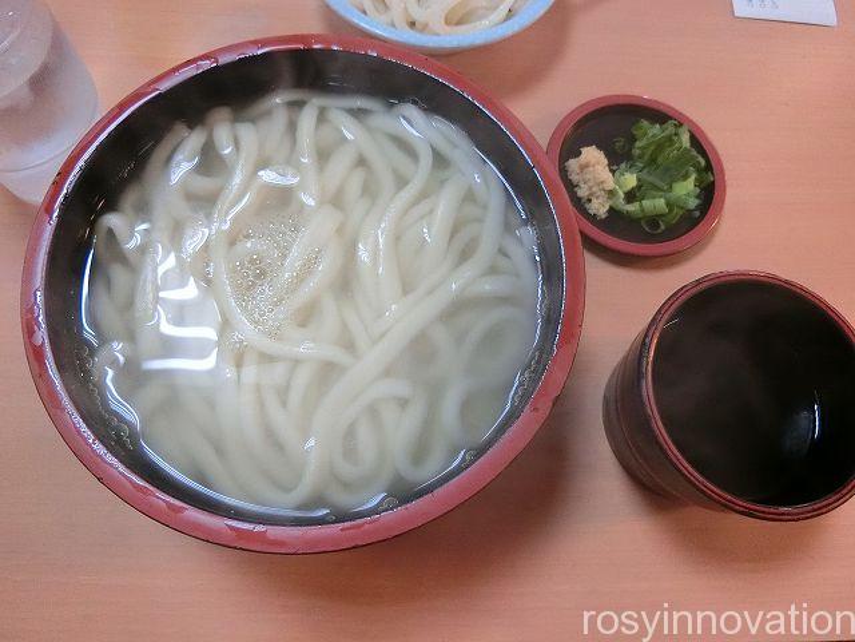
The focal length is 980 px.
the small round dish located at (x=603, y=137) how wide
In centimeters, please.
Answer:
8.3 centimeters.
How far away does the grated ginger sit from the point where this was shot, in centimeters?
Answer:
44.3 centimeters.
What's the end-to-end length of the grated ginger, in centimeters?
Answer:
3.3 centimeters.
